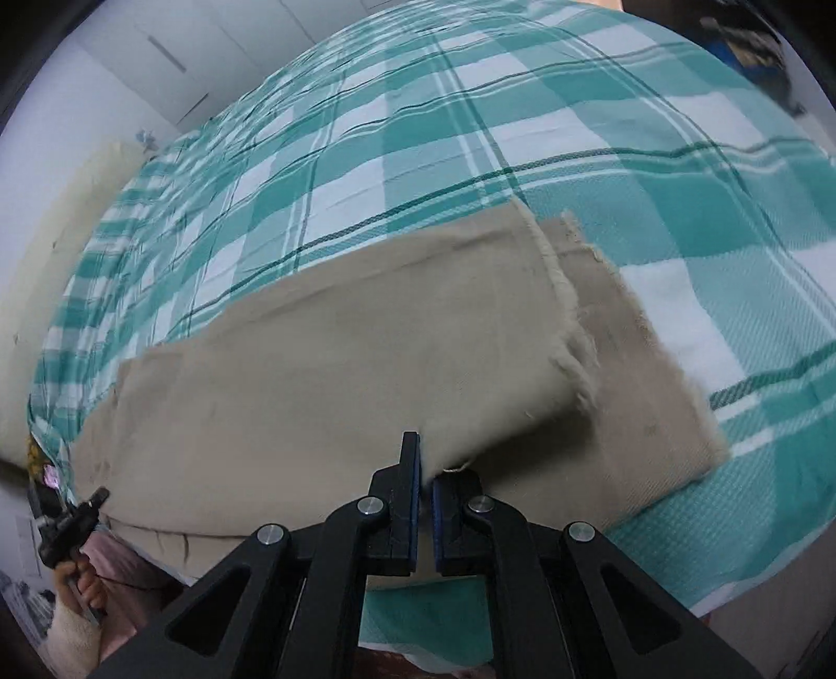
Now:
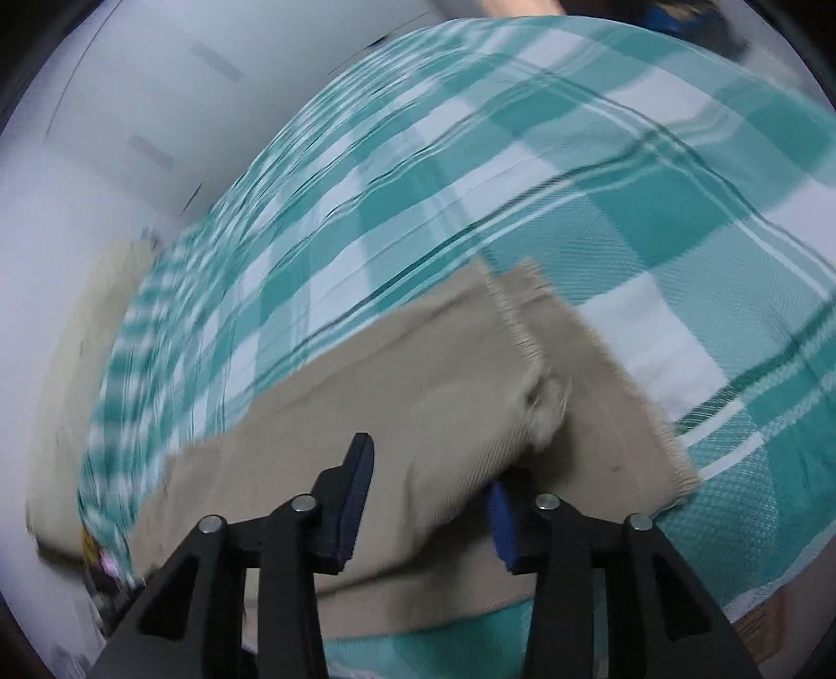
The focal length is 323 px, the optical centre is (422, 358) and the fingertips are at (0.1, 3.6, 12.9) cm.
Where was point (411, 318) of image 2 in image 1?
[435, 244]
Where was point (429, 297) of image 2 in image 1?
[457, 226]
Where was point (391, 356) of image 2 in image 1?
[405, 279]
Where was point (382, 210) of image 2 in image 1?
[410, 136]
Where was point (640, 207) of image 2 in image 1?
[681, 202]
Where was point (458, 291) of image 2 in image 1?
[493, 226]
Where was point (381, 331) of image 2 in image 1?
[397, 251]
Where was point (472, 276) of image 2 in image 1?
[511, 214]
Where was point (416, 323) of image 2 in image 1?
[440, 250]
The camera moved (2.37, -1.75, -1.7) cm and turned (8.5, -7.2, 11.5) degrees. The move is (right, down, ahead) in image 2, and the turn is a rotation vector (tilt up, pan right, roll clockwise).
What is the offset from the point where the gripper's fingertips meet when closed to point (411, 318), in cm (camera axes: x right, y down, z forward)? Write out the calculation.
Same point in image 1: (435, 244)
Lens distortion: small
With the camera's turn undone = (435, 244) rotated by (-8.5, 7.2, -11.5) degrees = (457, 290)
Shift in x = 457 - 411 = 46 px
Pixels from centre = 457 - 422 = 35 px
Depth = (focal length * move right - pixels from centre * move ahead) / shift = (323 * 2.37 - 35 * (-1.7)) / 46 = (765.51 - (-59.5)) / 46 = 825.01 / 46 = 17.9 cm
Right of the camera = (x - centre x) * depth / focal length = (411 - 422) * 17.9 / 323 = -0.6 cm
Down from the camera = (y - centre y) * depth / focal length = (318 - 358) * 17.9 / 323 = -2.2 cm
From the fingertips = (right, down, depth) - fingertips = (-0.6, -2.2, 17.9) - (0.1, 3.6, 12.9) = (-0.7, -5.8, 5.0) cm
Would the fingertips close on that exact spot? no
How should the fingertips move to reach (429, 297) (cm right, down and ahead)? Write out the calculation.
Same point in image 1: (457, 226)
Lens distortion: small
With the camera's turn undone = (457, 226) rotated by (-8.5, 7.2, -11.5) degrees = (474, 269)
Shift in x = 474 - 429 = 45 px
Pixels from centre = 474 - 422 = 52 px
Depth = (focal length * move right - pixels from centre * move ahead) / shift = (323 * 2.37 - 52 * (-1.7)) / 45 = (765.51 - (-88.4)) / 45 = 853.91 / 45 = 19.0 cm
Right of the camera = (x - centre x) * depth / focal length = (429 - 422) * 19.0 / 323 = 0.4 cm
Down from the camera = (y - centre y) * depth / focal length = (297 - 358) * 19.0 / 323 = -3.6 cm
From the fingertips = (right, down, depth) - fingertips = (0.4, -3.6, 19.0) - (0.1, 3.6, 12.9) = (0.3, -7.2, 6.1) cm
Would the fingertips close on that exact spot? no
